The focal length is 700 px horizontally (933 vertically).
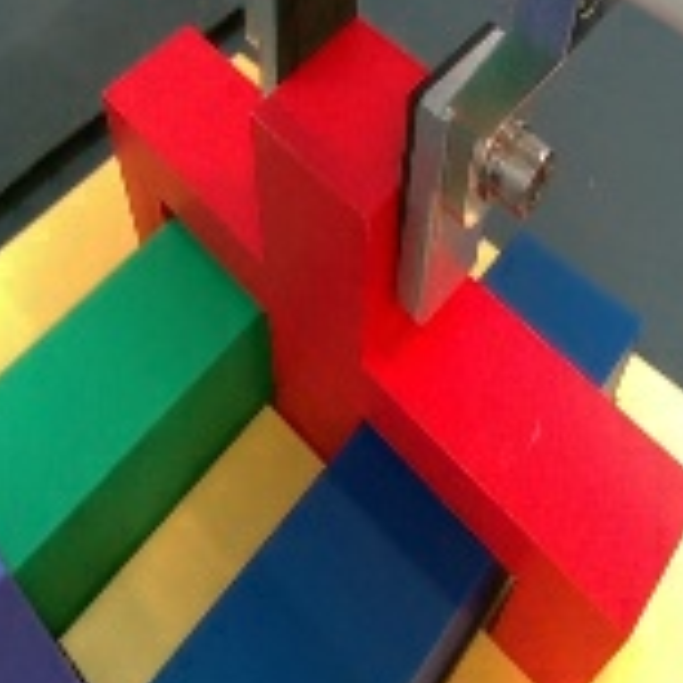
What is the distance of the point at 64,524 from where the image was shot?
0.150 m

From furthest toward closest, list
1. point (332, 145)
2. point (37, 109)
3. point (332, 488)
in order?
point (37, 109)
point (332, 488)
point (332, 145)

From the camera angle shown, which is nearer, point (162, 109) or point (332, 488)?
point (332, 488)

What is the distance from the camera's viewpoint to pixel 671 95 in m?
0.345

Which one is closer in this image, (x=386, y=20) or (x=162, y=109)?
(x=162, y=109)

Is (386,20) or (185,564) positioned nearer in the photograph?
(185,564)

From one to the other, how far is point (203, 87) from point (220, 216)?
0.113 feet

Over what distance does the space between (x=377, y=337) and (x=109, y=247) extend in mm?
119

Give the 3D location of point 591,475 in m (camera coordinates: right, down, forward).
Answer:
(0.048, 0.019, 0.136)

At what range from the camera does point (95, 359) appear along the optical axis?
16.9 cm

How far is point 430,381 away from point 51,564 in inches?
3.50

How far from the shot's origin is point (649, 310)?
0.924 ft

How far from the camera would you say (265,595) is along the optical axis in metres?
0.141

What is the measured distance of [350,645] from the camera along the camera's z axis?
13.6 cm

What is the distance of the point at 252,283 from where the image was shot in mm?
171

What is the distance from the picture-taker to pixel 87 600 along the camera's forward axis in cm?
17.1

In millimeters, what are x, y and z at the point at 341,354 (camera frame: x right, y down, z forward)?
(0, 2, 150)

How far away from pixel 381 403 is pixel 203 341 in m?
0.050

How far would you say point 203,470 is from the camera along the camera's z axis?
0.616 feet

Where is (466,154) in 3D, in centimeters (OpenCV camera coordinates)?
(1.9, -2.2, 10.9)

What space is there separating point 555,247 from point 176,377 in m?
0.188

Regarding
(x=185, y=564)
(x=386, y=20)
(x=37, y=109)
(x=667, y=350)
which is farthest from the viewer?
(x=386, y=20)

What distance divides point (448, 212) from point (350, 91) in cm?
2.9
